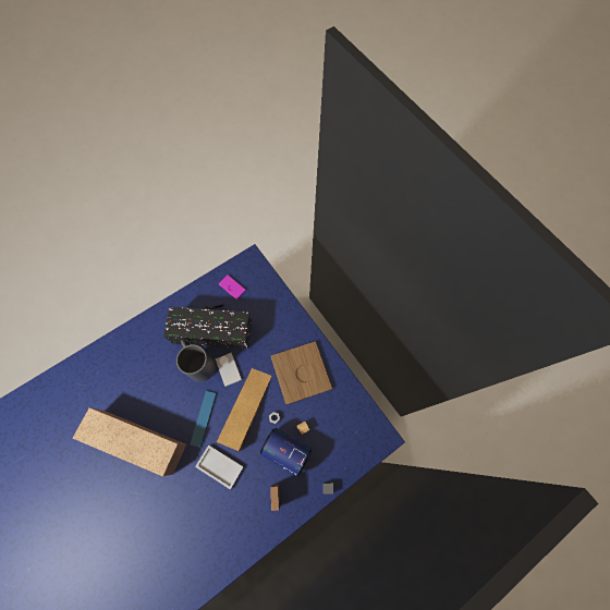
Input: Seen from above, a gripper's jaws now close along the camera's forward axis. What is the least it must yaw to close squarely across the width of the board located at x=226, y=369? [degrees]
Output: 67 deg
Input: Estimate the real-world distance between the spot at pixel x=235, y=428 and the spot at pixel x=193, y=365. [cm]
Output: 21.4 cm
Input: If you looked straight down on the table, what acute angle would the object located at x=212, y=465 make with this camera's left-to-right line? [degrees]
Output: 30 deg
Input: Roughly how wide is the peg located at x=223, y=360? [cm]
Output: 2.4 cm
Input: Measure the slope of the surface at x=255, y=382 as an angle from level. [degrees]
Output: 12 deg
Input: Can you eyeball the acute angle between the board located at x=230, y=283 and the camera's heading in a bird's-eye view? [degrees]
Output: 51 deg
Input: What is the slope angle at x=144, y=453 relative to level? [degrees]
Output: 0 deg
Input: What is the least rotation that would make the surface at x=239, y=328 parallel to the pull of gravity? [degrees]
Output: 90 deg
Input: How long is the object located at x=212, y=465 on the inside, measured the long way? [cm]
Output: 9.5 cm
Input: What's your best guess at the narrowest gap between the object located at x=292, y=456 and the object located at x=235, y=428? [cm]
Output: 5.1 cm
